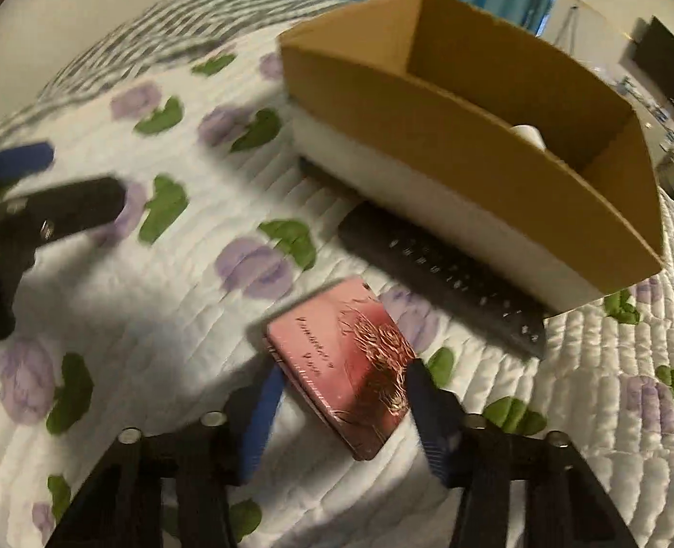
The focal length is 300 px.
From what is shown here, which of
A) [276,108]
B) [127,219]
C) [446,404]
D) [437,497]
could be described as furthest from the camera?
[276,108]

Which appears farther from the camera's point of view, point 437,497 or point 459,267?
point 459,267

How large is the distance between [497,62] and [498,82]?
22 mm

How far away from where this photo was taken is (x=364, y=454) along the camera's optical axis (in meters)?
0.107

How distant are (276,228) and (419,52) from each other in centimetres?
23.1

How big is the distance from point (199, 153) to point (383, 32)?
17.0cm

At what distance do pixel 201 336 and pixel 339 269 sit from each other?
83 mm

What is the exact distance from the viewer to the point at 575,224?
3.86 inches

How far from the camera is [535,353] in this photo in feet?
0.479

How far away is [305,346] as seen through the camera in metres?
0.119

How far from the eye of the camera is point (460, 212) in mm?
140

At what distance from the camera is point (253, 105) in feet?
0.712

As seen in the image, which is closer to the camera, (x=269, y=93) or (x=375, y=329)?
(x=375, y=329)

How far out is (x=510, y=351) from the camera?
156 mm

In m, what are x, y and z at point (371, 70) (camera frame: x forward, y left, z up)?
(0.101, -0.013, 0.085)

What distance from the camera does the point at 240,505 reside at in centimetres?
10.3

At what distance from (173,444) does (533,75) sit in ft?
1.106

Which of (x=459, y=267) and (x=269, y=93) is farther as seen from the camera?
(x=269, y=93)

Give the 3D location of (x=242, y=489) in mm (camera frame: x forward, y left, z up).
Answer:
(108, 46, -101)

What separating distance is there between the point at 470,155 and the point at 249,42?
28.1 centimetres

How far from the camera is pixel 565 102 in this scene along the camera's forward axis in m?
0.174

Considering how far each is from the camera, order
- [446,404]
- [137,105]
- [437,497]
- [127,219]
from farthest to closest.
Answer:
[137,105], [127,219], [437,497], [446,404]

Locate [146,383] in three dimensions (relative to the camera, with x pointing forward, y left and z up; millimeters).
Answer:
(118, 96, -53)
